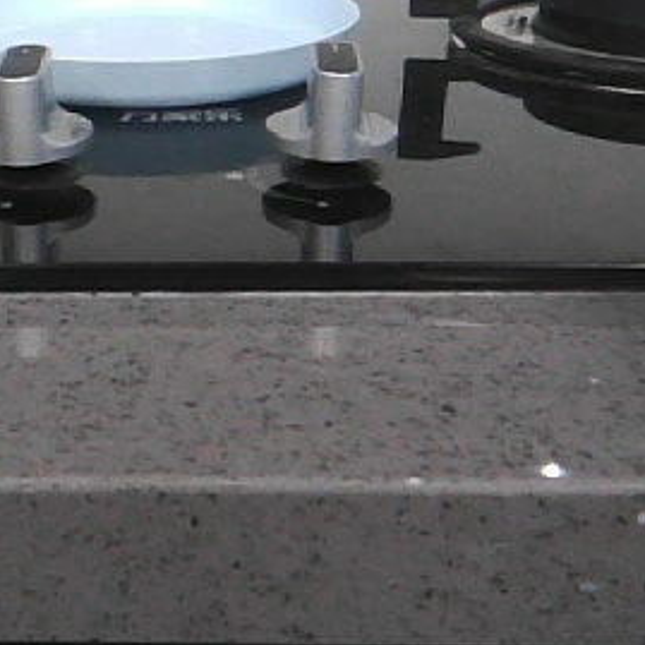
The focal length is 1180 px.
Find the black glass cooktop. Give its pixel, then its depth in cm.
(164, 200), 85.2 cm
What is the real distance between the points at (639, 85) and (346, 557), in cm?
29.2
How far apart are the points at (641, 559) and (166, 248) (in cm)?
64.1
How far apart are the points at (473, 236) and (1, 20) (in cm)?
43.1
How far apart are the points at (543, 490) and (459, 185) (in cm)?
62.8
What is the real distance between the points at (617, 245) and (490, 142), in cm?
12.7
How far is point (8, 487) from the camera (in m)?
0.234
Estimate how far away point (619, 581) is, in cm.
23.9
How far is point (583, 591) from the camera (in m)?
0.240
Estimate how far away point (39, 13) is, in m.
0.570
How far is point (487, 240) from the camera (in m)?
0.849
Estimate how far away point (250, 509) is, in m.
0.234
